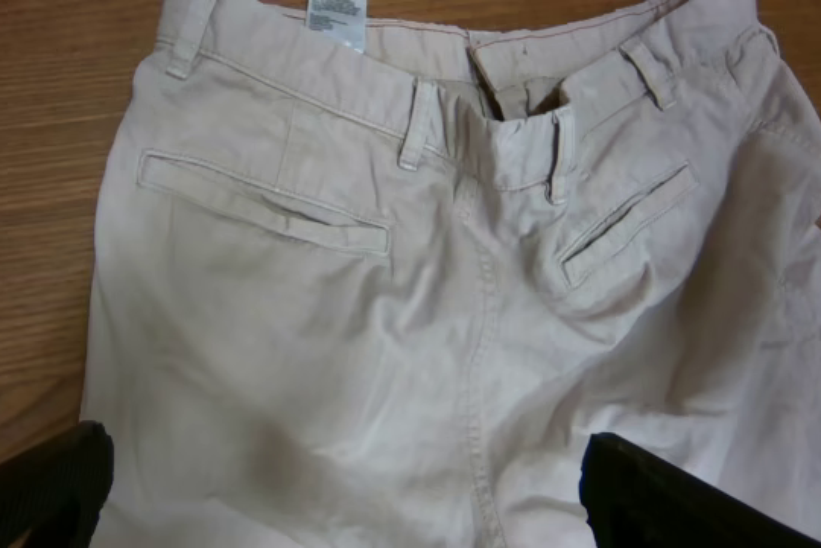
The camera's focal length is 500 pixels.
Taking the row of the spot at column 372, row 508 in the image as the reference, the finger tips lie above it.
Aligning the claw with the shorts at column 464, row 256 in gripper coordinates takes 70 mm right and 51 mm down.
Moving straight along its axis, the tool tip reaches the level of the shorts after 208 mm.
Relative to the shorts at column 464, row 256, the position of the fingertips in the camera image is lower.
